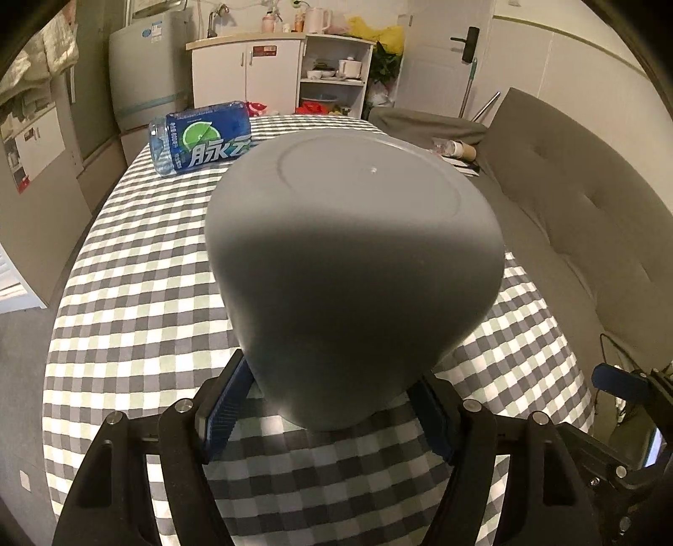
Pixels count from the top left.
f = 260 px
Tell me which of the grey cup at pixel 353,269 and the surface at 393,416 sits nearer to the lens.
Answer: The grey cup at pixel 353,269.
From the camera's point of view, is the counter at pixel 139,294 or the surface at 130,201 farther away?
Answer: The surface at 130,201.
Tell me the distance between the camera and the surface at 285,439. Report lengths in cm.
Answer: 10.1 cm.
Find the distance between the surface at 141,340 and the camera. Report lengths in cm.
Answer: 11.8 cm.
